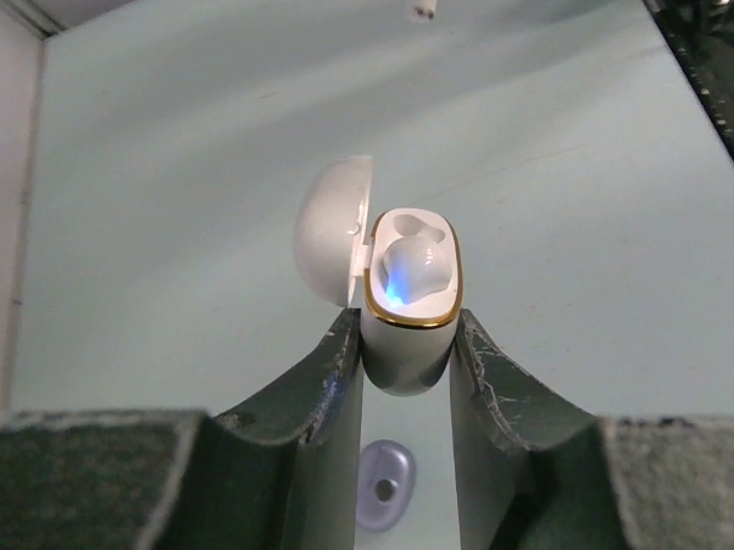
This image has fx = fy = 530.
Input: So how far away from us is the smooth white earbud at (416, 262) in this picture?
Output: Its depth is about 11.7 centimeters.
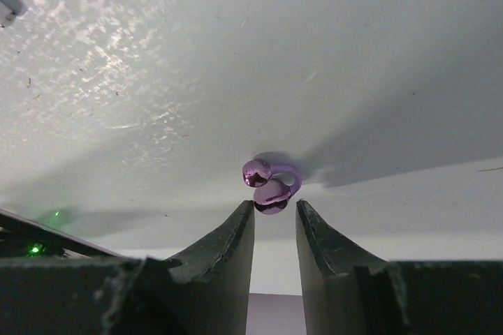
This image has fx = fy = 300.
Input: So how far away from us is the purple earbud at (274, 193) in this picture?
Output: Its depth is about 13.8 centimeters.
